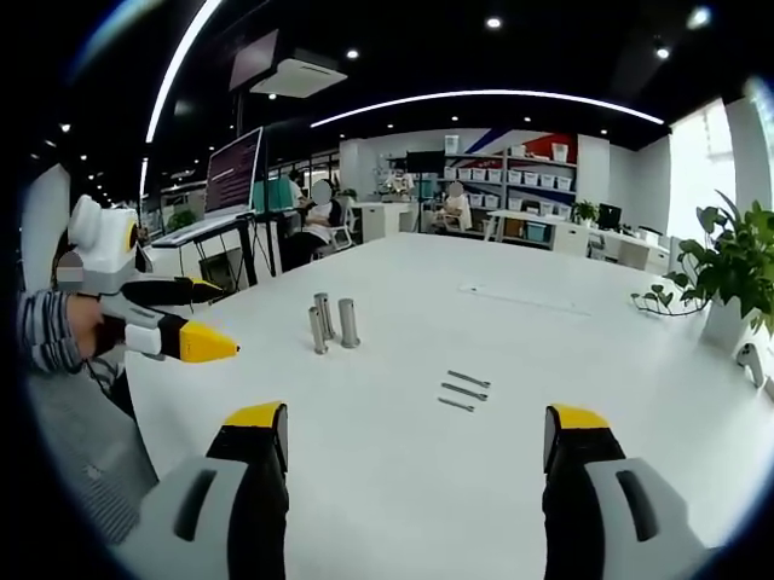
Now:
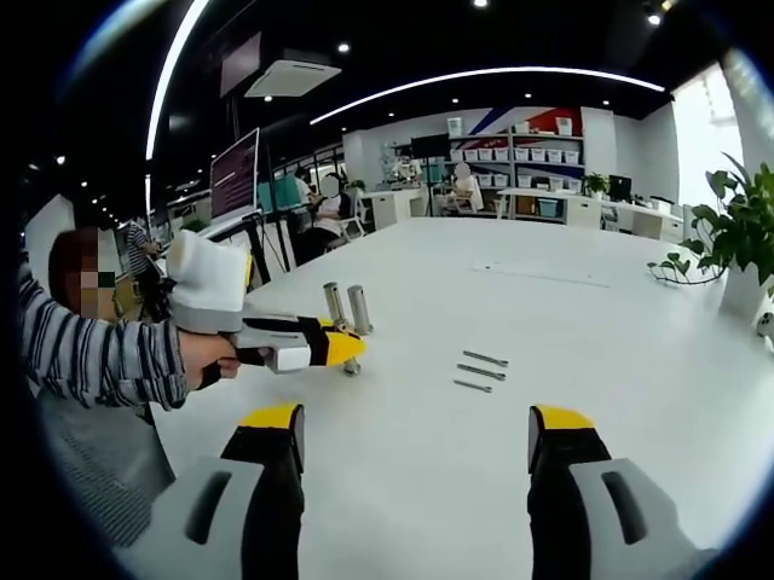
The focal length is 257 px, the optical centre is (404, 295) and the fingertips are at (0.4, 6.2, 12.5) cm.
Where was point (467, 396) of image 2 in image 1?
[450, 415]
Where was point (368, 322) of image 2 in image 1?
[355, 335]
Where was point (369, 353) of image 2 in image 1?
[354, 366]
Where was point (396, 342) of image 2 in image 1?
[380, 356]
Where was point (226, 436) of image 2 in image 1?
[211, 436]
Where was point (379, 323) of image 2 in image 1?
[365, 337]
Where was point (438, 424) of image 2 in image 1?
[421, 439]
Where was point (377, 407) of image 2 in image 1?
[360, 420]
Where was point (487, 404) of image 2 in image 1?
[471, 422]
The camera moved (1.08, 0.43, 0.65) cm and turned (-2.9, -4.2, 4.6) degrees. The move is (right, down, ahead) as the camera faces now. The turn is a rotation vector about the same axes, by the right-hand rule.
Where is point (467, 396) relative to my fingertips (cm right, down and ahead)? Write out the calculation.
Match in image 1: (450, 415)
Lens distortion: small
With the camera's turn undone = (450, 415) rotated by (2.9, 4.2, -4.6) degrees = (477, 397)
Shift in x = 477 − 467 = 10 px
Pixels from centre = 477 − 404 = 73 px
Depth = (focal length × move right − pixels from centre × move ahead) / shift = (257 × 1.08 − 73 × 0.65) / 10 = (277.56 − 47.45) / 10 = 230.11 / 10 = 23.0 cm
Right of the camera ≈ 6.1 cm
Down from the camera ≈ 9.8 cm
Offset = (right, down, depth) − fingertips = (6.1, 9.8, 23.0) − (0.4, 6.2, 12.5) = (5.7, 3.6, 10.5) cm
Between the fingers? no
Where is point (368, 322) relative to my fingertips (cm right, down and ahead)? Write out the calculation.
Match in image 1: (355, 335)
Lens distortion: small
With the camera's turn undone = (355, 335) rotated by (2.9, 4.2, -4.6) degrees = (377, 324)
Shift in x = 377 − 368 = 9 px, too small to triangulate
Estimated depth ≈ 33.8 cm
Right of the camera = (x − centre x) × depth / focal length = (368 − 404) × 33.8 / 257 = -4.7 cm
Down from the camera = (y − centre y) × depth / focal length = (322 − 295) × 33.8 / 257 = 3.6 cm
Offset = (right, down, depth) − fingertips = (-4.7, 3.6, 33.8) − (0.4, 6.2, 12.5) = (-5.1, -2.6, 21.3) cm
Between the fingers? no
